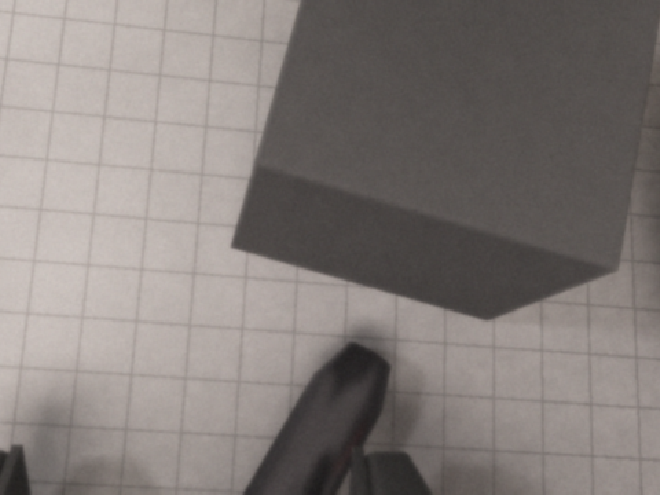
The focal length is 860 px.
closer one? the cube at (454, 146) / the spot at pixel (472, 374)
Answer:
It looks like the cube at (454, 146) is nearer.
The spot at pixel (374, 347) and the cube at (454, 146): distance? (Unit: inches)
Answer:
About 1.9 in apart.
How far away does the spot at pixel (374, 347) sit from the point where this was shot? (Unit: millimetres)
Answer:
The camera is 140 mm from the spot at pixel (374, 347).
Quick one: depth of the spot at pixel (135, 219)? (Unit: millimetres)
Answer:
Estimated at 137 mm.
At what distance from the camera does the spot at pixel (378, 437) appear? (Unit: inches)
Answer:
Depth: 5.4 in.
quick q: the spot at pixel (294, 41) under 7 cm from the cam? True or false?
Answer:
false
